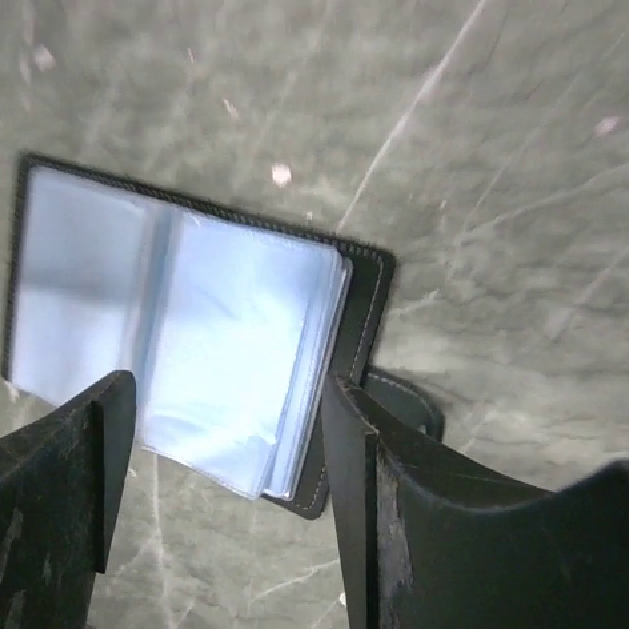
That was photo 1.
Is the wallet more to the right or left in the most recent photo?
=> Left.
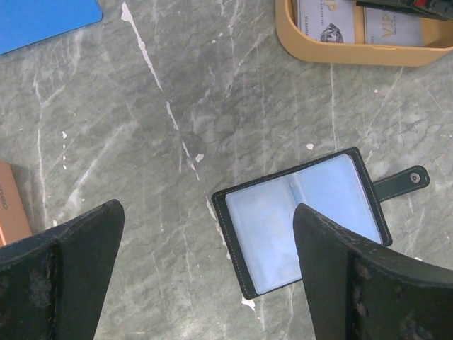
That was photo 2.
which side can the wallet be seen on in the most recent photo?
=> Right.
